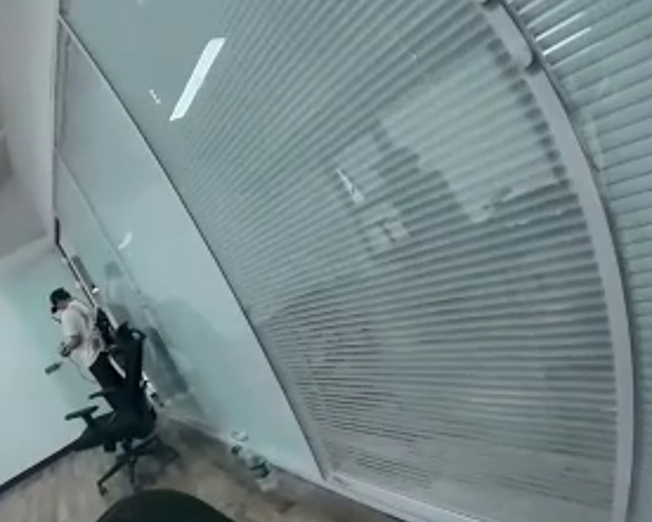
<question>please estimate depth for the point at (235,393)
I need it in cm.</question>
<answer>Approx. 176.5 centimetres.</answer>
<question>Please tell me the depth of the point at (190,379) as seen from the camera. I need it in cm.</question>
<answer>Approx. 218.1 centimetres.</answer>
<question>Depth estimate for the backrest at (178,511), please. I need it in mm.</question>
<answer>Approx. 450 millimetres.</answer>
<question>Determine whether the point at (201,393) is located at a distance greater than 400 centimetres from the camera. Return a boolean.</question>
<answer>False</answer>
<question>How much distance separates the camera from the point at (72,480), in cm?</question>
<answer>Approx. 230.3 centimetres.</answer>
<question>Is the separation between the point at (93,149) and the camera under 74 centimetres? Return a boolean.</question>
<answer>False</answer>
